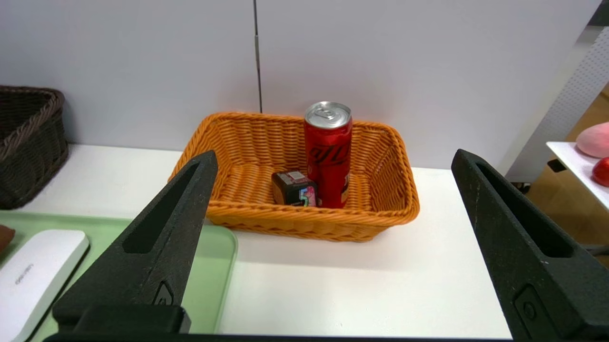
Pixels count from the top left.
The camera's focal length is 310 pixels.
Given the spot at pixel column 517, row 62 and the spot at pixel column 363, row 317, return the one closer to the camera. Reply in plain English.

Of the spot at pixel column 517, row 62 and the spot at pixel column 363, row 317, the one in front from the camera's view is the spot at pixel column 363, row 317.

Given the spot at pixel column 373, row 116 and the spot at pixel column 338, row 165, return the one closer to the camera. Reply in plain English.

Of the spot at pixel column 373, row 116 and the spot at pixel column 338, row 165, the one in front from the camera's view is the spot at pixel column 338, row 165.

Camera-to-spot at pixel column 171, row 30 range? Round it. Reply in plain English.

In camera coordinates, the spot at pixel column 171, row 30 has a depth of 16 inches.

For this image, determine the depth of the spot at pixel column 543, row 34. Round it. Reply in plain English.

In this image, the depth of the spot at pixel column 543, row 34 is roughly 15 inches.

What distance separates the spot at pixel column 403, row 76 from the camera? Round it. Reply in plain English.

The camera sees the spot at pixel column 403, row 76 at a depth of 17 inches.

